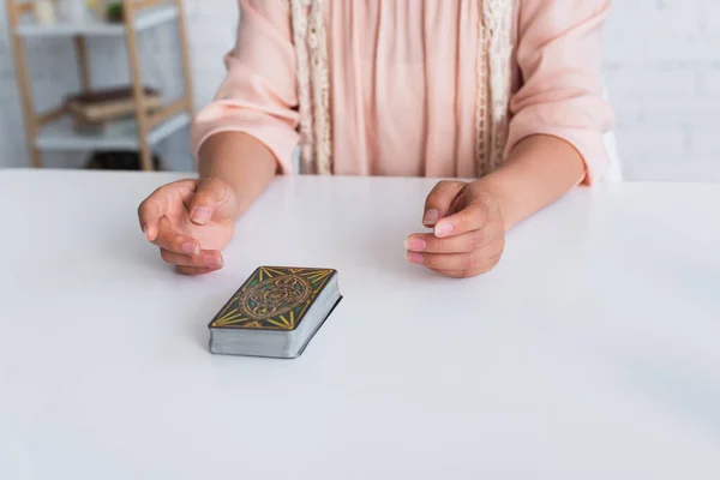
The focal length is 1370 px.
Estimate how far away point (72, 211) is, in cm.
123.5
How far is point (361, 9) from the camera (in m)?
1.313
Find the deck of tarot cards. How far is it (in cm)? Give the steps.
Pixel: (275, 312)
Opposite edges: (210, 345), (336, 281)
Size in pixels = √((336 − 210)² + (345 − 281)²) = 141 px
True size ≈ 10.5 cm
Depth = focal length × true size ÷ size in pixels = 1370 × 10.5 ÷ 141 = 102.0 cm
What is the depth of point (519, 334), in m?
1.014
